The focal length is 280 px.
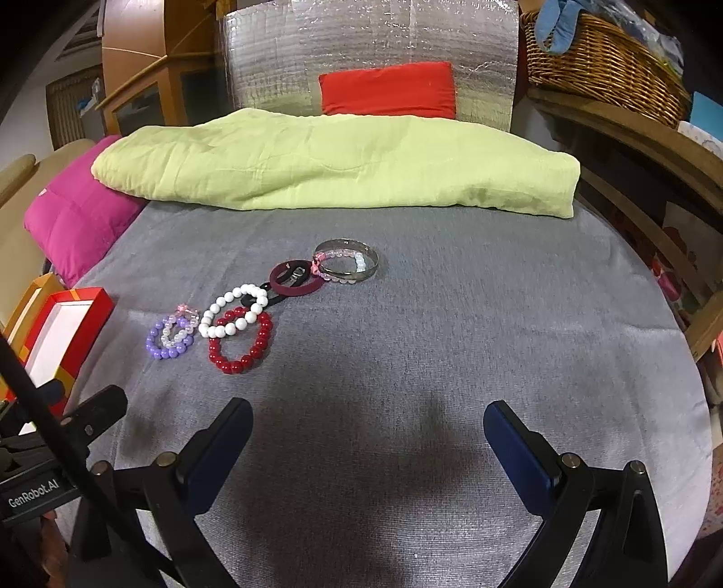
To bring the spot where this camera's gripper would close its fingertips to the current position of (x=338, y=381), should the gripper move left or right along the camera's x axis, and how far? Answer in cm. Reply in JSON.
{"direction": "left", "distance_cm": 2.0}

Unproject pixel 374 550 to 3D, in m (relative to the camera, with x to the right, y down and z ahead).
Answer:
(0.004, 0.122, 0.109)

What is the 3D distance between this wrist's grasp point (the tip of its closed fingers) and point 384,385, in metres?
0.05

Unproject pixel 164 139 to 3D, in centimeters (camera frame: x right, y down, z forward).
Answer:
(-37.3, -33.1, 32.7)

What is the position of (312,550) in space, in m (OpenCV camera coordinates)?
(-0.029, 0.125, 0.108)

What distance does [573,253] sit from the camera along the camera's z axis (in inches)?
11.24

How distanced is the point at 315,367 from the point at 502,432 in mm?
133

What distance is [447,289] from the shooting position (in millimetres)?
237

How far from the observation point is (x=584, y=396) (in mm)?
162

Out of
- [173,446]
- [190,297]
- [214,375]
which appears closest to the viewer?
[173,446]

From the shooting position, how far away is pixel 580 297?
0.23 meters

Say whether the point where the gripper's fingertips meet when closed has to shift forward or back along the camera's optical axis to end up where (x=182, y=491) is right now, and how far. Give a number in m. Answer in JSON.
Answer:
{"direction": "back", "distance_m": 0.079}

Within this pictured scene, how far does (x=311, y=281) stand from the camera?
24.7 centimetres

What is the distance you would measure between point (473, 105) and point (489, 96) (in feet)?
0.22

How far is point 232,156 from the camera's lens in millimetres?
323

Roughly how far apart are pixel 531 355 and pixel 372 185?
0.943 feet

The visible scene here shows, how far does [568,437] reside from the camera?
143 millimetres

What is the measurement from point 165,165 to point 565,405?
0.60 m

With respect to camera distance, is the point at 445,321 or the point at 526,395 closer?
the point at 526,395

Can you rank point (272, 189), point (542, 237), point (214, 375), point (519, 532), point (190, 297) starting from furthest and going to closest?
point (272, 189), point (542, 237), point (190, 297), point (214, 375), point (519, 532)

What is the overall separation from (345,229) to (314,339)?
6.39 inches

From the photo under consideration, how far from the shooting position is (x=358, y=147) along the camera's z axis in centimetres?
34.5

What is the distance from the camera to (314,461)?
0.14 m

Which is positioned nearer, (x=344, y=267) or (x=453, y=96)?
(x=344, y=267)

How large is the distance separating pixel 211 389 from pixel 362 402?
4.46 inches

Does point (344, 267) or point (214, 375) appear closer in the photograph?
point (214, 375)

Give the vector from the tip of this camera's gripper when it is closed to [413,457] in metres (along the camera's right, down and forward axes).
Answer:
(0.026, 0.044, 0.016)
